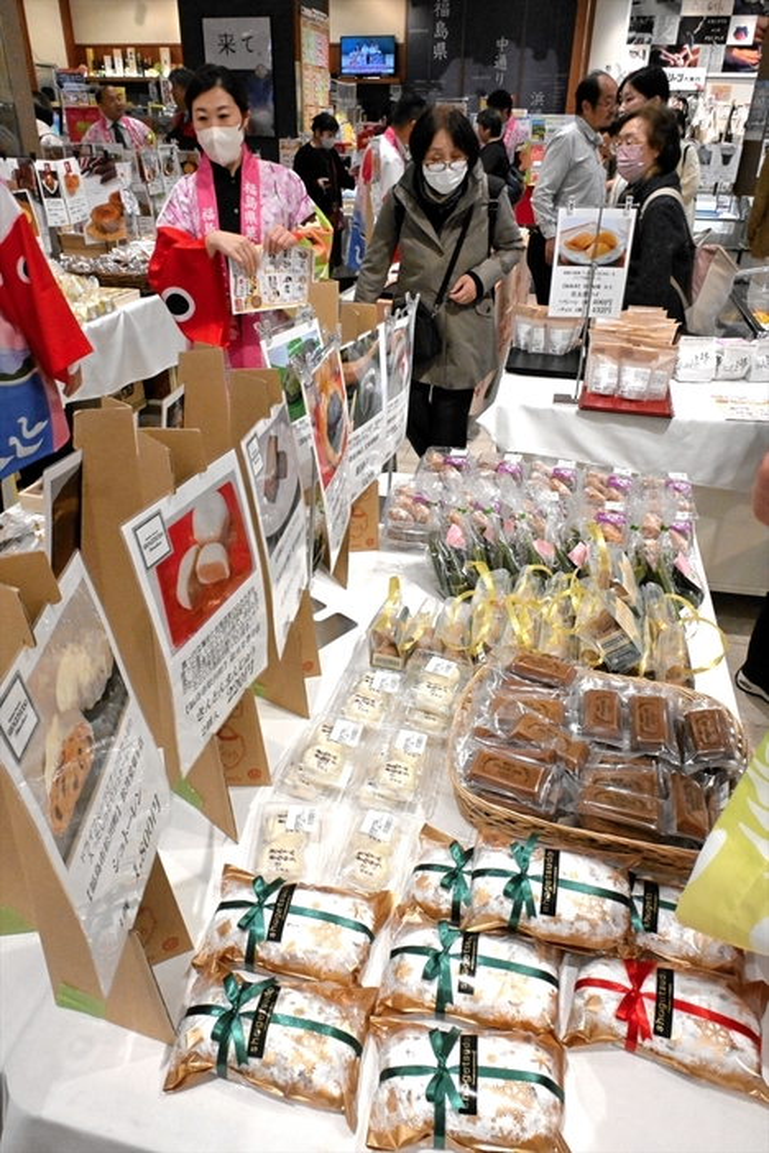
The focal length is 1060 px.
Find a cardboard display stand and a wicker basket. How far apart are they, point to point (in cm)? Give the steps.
Cardboard display stand: pixel (120, 593), depth ~ 111.9 cm
Wicker basket: pixel (554, 830), depth ~ 128.9 cm
Gap in the image plane ~ 56.4 cm
Depth gap = 128.9 - 111.9 = 17.0 cm
Distance = sqrt(gap in the image plane**2 + depth gap**2) = sqrt(56.4**2 + 17.0**2) = 58.9 cm
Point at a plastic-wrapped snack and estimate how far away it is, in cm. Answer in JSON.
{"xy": [275, 1038], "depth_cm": 107.6}
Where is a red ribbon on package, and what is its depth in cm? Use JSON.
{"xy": [638, 1007], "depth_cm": 112.9}
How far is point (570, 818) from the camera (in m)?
1.329
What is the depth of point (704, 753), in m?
1.385
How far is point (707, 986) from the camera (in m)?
1.145
